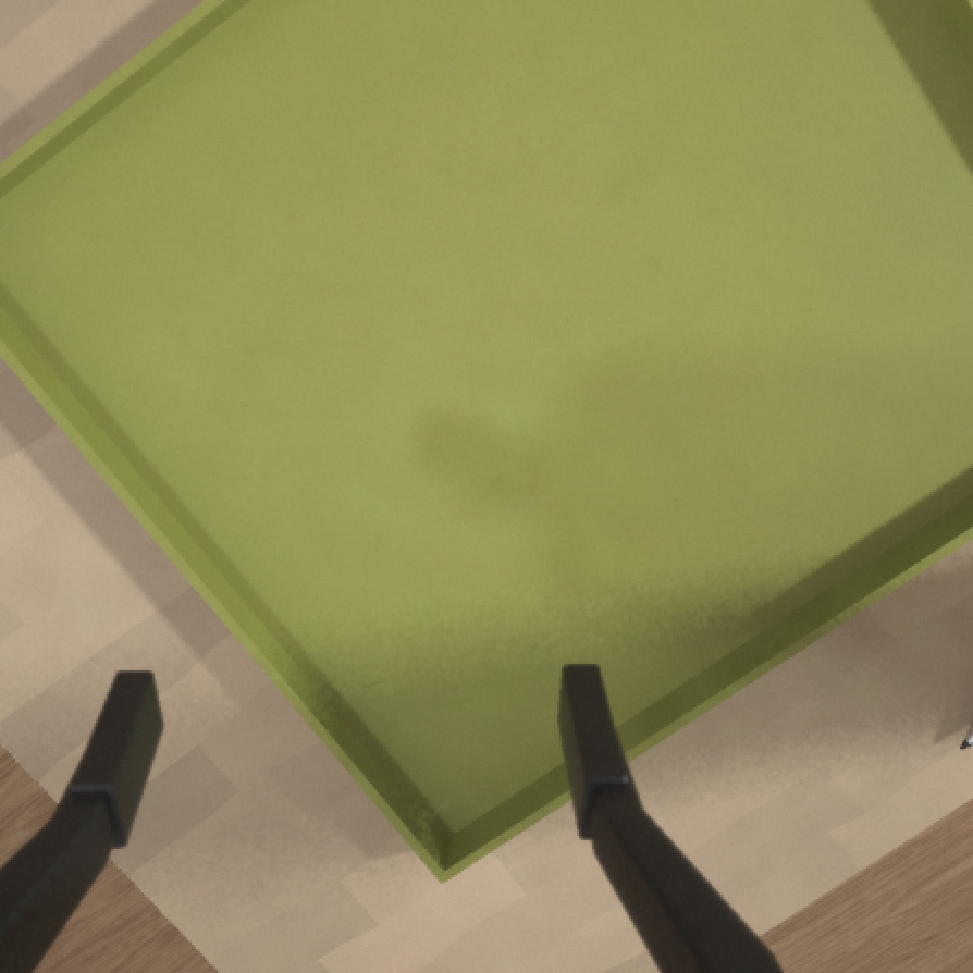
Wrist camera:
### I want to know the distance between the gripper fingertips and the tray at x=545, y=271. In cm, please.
12.7 centimeters

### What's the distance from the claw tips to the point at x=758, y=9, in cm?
19.1 centimeters

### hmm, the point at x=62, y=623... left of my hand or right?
left

